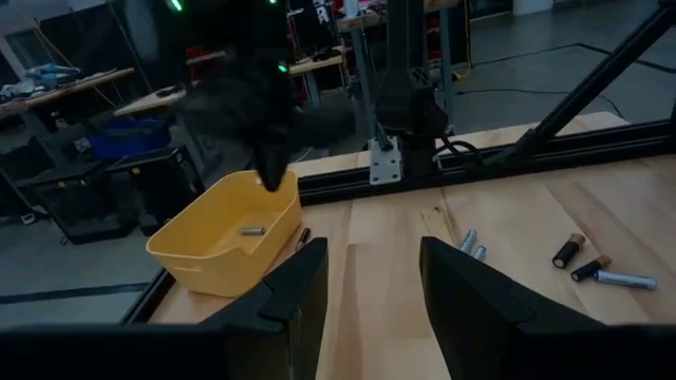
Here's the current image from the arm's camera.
If I flick the orange bin seen at (217, 260) sideways toward whichever left-or-right border of the image is closest, does it go right or left?
a) right
b) left
b) left
Suppose the image were accidentally flipped top-to-bottom. On which side of centre would the copper-coloured battery seen at (574, 244) then be, left or right?
a) right
b) left
a) right
Assuming x increases rightward, does the copper-coloured battery seen at (574, 244) have a larger x-coordinate than the image's centre pixel?
a) no
b) yes
b) yes
